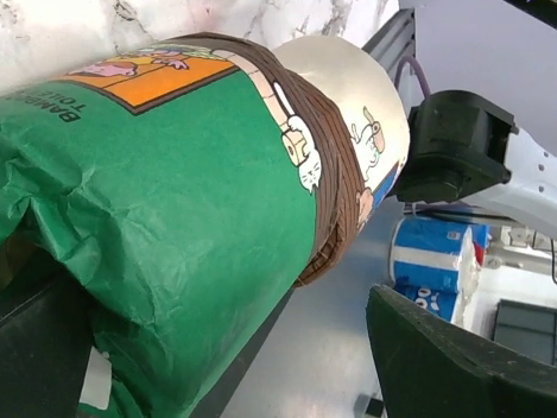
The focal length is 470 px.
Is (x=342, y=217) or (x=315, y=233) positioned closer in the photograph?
(x=315, y=233)

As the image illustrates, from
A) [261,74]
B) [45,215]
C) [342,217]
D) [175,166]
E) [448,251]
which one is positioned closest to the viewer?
[45,215]

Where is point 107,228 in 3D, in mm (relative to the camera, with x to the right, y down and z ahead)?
(-39, 5, 105)

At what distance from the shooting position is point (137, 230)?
0.11 meters

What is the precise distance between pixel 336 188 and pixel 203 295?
0.09m

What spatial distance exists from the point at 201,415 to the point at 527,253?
4.247ft

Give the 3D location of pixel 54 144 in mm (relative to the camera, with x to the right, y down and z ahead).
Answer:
(-52, -15, 107)

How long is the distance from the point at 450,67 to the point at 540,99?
127 mm

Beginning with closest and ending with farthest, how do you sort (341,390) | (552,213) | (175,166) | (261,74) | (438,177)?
1. (175,166)
2. (261,74)
3. (438,177)
4. (552,213)
5. (341,390)

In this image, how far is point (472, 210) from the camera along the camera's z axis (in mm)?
745

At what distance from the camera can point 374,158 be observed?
0.24 metres

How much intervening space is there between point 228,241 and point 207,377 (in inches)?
1.56

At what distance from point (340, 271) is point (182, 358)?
0.43 m

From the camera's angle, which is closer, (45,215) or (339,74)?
(45,215)

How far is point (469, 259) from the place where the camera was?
75.8 cm

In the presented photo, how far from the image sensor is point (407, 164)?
0.39m

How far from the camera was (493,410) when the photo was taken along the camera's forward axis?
80mm

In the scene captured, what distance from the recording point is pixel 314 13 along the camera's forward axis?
15.93 inches

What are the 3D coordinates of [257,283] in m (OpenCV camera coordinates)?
(-0.007, 0.023, 0.143)

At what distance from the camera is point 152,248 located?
0.11 metres

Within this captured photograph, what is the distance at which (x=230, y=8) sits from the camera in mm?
297

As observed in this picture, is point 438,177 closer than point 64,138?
No
